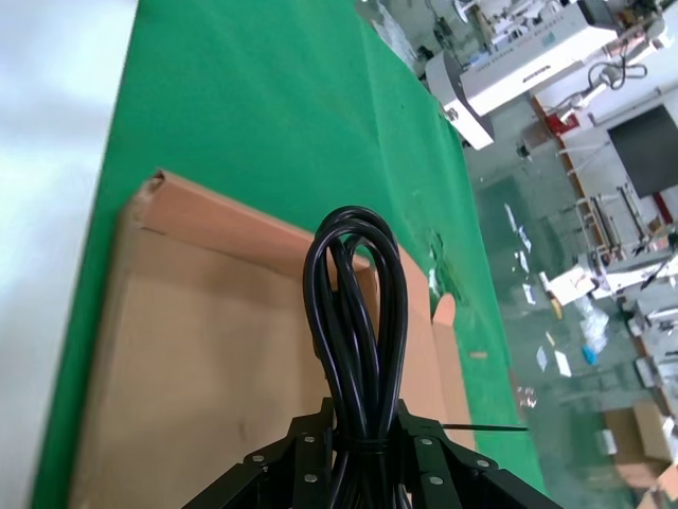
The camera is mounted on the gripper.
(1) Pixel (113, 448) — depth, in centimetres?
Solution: 19.7 cm
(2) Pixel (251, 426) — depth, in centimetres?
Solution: 25.6 cm
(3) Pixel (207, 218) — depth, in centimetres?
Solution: 25.1 cm
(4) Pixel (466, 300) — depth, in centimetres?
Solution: 56.6 cm
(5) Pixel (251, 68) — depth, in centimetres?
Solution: 38.8 cm
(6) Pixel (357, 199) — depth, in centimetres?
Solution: 45.0 cm
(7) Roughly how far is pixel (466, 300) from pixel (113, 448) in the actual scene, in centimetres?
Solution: 46.4 cm
